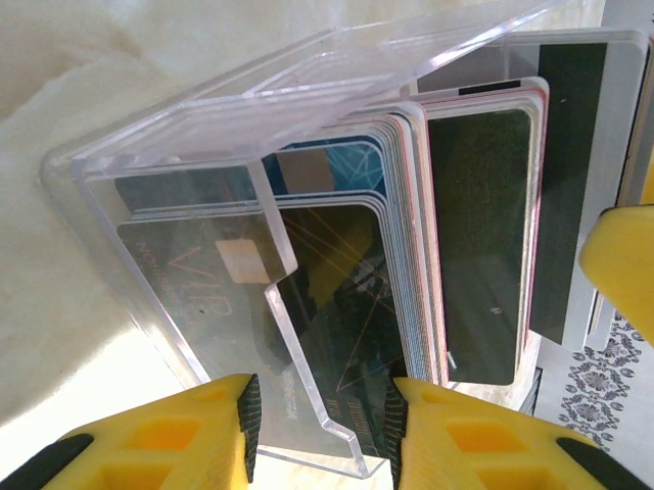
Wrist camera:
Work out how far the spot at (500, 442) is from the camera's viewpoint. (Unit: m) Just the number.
0.069
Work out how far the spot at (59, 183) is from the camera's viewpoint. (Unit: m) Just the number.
0.080
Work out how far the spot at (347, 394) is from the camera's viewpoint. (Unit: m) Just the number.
0.093
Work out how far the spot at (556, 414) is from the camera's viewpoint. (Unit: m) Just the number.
0.611
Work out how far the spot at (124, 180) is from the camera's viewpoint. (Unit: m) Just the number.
0.074
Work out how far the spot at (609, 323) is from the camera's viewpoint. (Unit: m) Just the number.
0.118
